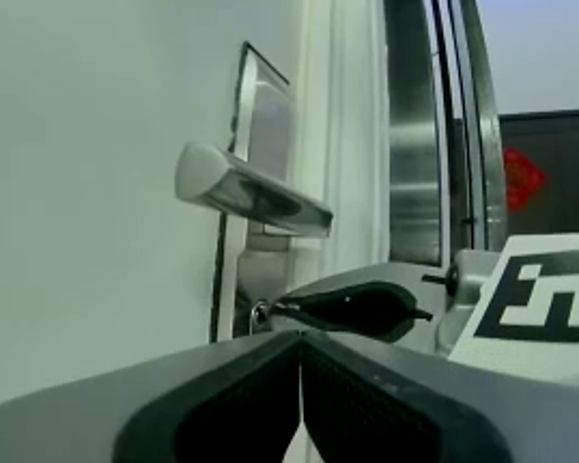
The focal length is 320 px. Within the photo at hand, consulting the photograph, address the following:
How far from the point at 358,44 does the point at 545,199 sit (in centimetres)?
420.2

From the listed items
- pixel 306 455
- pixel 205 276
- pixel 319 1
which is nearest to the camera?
pixel 205 276

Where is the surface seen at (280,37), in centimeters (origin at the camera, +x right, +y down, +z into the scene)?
(-0.8, -18.0, 26.8)

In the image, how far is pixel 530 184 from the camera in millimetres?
3397

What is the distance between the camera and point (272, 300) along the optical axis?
0.808 feet

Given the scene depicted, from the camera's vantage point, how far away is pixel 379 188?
0.363 meters

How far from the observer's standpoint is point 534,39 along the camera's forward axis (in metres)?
3.135

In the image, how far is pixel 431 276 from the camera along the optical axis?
196mm

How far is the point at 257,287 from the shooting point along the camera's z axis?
23.2 cm

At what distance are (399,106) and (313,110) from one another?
1.480 ft

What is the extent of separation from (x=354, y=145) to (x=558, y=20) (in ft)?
16.650

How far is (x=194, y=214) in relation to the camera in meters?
0.192

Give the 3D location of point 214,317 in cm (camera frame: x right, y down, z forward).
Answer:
(-4.8, 5.6, 20.8)

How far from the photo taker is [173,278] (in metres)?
0.179

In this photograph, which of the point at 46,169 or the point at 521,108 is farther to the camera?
the point at 521,108

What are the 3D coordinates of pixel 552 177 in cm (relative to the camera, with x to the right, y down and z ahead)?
(320.6, -55.4, 328.6)

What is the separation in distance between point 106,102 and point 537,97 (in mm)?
4746

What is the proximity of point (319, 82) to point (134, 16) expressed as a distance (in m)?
0.194

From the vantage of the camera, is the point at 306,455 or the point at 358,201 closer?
the point at 306,455

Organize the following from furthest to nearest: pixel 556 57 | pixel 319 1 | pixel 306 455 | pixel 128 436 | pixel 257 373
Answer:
pixel 556 57, pixel 319 1, pixel 306 455, pixel 257 373, pixel 128 436

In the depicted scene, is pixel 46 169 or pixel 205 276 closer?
pixel 46 169

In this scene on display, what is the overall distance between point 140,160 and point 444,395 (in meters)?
0.160

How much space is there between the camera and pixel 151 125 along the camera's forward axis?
0.523ft
